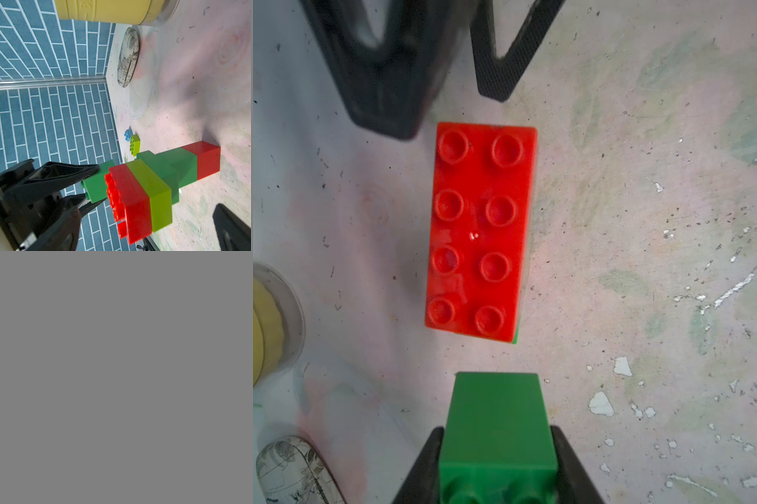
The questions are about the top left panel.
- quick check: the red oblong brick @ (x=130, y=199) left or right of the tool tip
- left
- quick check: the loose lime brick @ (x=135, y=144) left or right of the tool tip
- left
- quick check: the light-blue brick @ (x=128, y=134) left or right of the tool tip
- left
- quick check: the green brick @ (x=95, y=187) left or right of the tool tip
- left
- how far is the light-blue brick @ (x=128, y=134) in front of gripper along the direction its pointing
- approx. 0.390 m
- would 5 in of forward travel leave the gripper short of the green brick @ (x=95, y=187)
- no
